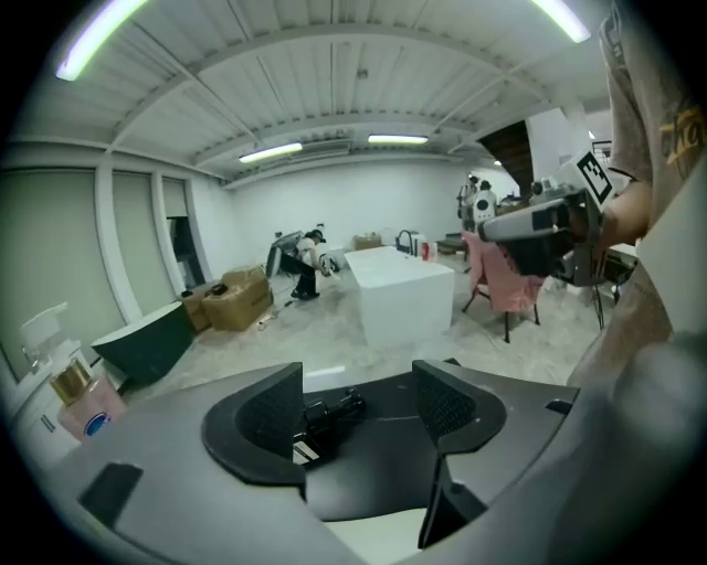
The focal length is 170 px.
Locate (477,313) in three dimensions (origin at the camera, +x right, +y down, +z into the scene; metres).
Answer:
(1.252, 0.339, 1.529)

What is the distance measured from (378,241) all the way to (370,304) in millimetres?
2880

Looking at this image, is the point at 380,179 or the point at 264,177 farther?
the point at 380,179

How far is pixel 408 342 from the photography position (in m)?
1.362

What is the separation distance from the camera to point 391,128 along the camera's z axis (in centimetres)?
261.1

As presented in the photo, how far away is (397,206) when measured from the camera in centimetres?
410.0

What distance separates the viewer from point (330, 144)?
284.2 cm

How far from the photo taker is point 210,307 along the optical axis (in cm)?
169.7

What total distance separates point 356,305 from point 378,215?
2.874 metres

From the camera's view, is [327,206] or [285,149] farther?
[327,206]

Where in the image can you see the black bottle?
(326,416)

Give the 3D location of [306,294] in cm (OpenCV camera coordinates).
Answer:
(-78.8, 18.6, 246.5)

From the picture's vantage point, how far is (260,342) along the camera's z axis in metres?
1.571

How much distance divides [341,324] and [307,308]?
69.4 centimetres

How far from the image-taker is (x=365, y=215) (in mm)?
4075

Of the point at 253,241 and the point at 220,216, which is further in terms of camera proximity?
the point at 253,241

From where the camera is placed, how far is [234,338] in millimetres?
1656

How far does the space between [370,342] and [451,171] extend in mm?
5143
